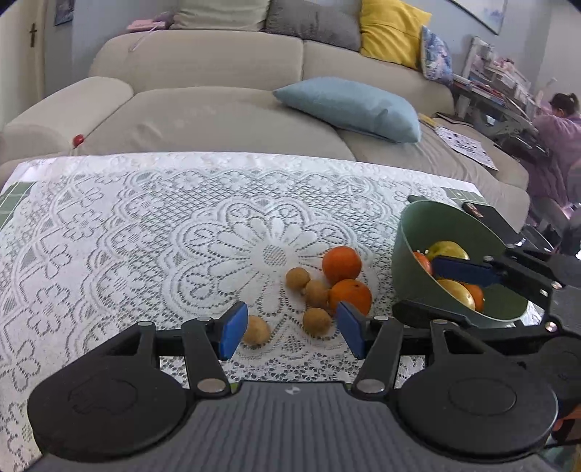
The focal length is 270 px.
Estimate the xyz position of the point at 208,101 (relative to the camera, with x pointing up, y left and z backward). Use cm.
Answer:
(42.0, 24.9, -70.4)

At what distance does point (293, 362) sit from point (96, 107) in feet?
2.997

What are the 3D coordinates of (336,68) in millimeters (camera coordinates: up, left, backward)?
(823, -212, -1079)

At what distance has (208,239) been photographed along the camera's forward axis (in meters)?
0.321

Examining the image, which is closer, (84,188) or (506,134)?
(84,188)

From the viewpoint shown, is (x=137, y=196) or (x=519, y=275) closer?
(x=519, y=275)

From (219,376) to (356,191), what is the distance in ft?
1.485

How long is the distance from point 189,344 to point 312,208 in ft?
1.118

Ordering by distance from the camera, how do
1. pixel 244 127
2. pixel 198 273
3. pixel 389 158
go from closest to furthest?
pixel 198 273, pixel 244 127, pixel 389 158

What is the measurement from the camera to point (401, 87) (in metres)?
1.183

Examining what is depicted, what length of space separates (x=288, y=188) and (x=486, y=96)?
1.432m

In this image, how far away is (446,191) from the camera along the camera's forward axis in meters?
0.583

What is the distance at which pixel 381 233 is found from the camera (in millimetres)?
393

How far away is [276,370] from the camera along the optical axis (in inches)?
8.56

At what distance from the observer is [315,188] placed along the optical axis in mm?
455

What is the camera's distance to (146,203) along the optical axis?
348mm

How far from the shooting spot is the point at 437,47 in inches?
41.75

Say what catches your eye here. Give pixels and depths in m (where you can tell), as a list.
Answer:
- yellow-green apple (448,250)
- person (559,123)
- green bowl (414,236): 0.338 m
- blue cushion (348,107): 0.695 m
- beige sofa (217,105): 0.677 m
